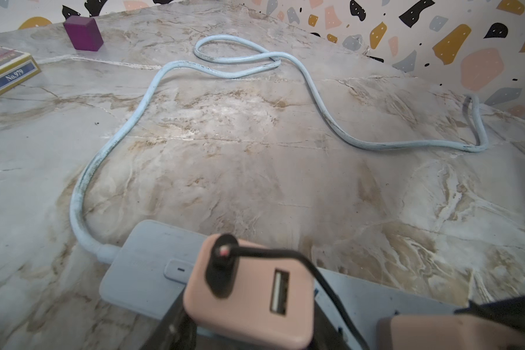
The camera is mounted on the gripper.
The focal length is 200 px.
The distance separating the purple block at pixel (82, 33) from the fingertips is 361 millimetres.
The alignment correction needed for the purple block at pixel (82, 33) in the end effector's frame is 217 millimetres to the left and 135 millimetres up.
